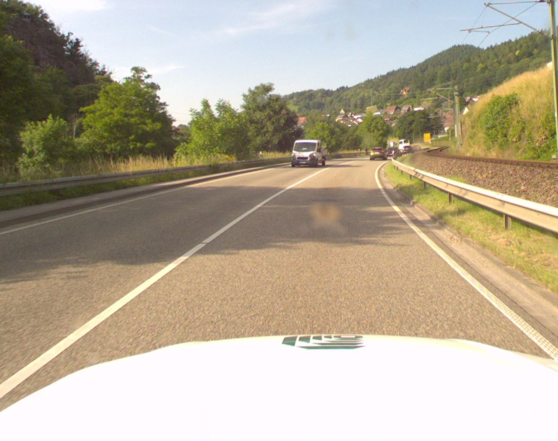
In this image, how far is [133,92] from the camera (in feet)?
167

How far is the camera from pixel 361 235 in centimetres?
887

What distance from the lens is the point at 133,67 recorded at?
2312 inches

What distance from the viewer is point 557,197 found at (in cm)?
1037

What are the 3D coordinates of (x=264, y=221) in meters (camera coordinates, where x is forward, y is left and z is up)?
(10.63, 0.27, 0.01)

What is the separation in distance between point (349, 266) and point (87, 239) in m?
4.69

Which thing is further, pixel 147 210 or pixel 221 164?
pixel 221 164

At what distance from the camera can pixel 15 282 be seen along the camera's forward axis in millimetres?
6055

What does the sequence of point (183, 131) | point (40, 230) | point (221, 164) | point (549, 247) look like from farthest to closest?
point (183, 131) > point (221, 164) > point (40, 230) > point (549, 247)

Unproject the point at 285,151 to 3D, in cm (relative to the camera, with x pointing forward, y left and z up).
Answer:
(5496, -84, 777)

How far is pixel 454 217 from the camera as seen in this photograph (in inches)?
379

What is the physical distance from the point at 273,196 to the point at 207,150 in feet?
66.0

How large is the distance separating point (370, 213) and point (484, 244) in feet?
15.1

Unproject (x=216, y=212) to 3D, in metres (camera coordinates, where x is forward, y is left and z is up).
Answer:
(12.22, 1.48, 0.23)

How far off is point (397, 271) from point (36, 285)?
4198mm

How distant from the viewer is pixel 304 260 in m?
7.01

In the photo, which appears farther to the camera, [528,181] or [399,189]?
[399,189]

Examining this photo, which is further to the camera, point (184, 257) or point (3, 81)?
point (3, 81)

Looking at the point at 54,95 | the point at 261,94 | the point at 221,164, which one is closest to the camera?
the point at 54,95

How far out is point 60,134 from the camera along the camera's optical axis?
149ft

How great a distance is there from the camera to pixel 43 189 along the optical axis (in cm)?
1440

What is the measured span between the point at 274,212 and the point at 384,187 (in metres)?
8.41

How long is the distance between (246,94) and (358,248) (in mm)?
51478
